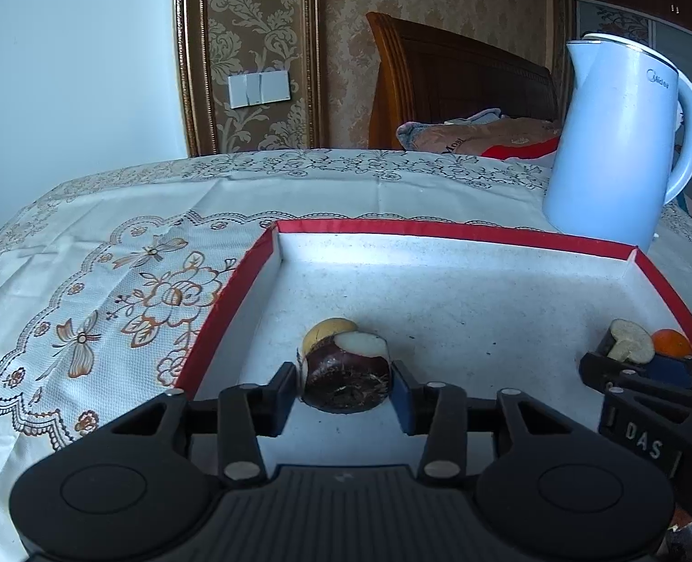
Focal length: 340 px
closest to lens, the spot at pixel (365, 127) or the spot at pixel (260, 22): the spot at pixel (260, 22)
camera proximity the spot at pixel (526, 513) vs the spot at pixel (67, 175): the spot at pixel (526, 513)
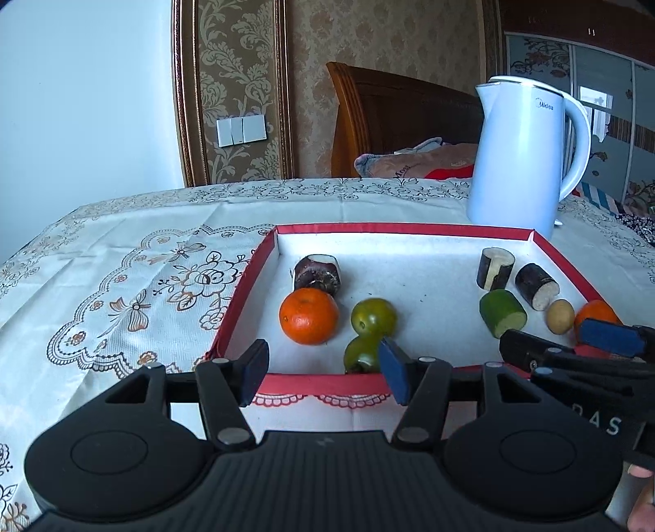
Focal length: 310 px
closest to lens, the spot at pixel (290, 81) or the spot at pixel (149, 167): the spot at pixel (149, 167)
camera proximity the spot at pixel (251, 131) vs the spot at pixel (557, 109): the spot at pixel (557, 109)
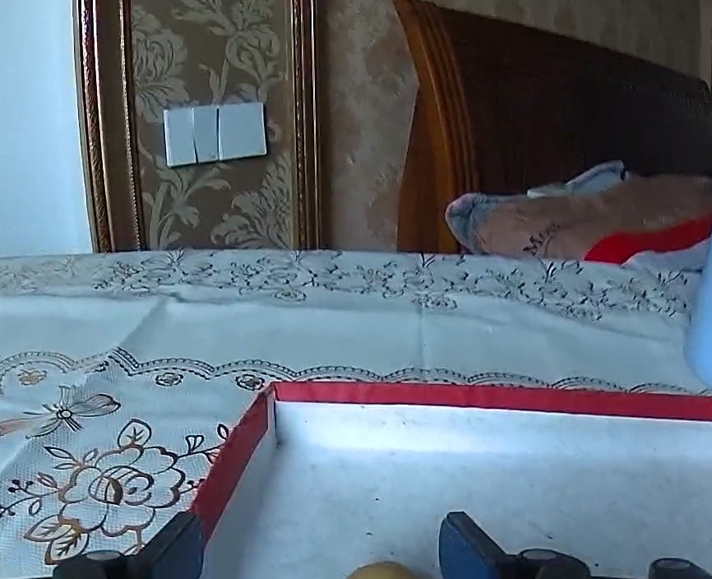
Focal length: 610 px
closest to lens, the spot at pixel (402, 43) or the spot at pixel (280, 118): the spot at pixel (280, 118)
camera proximity the spot at pixel (608, 76) vs the spot at pixel (194, 243): the spot at pixel (194, 243)
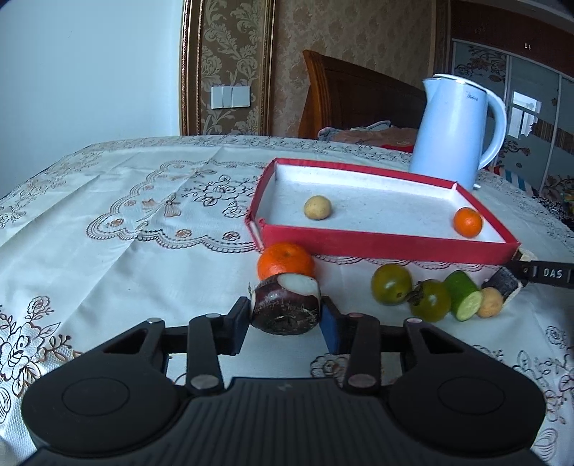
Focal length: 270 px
closest to lens, the spot at pixel (287, 283) or the spot at pixel (170, 319): the spot at pixel (287, 283)
camera proximity the spot at pixel (399, 268) vs the spot at pixel (456, 73): the spot at pixel (399, 268)
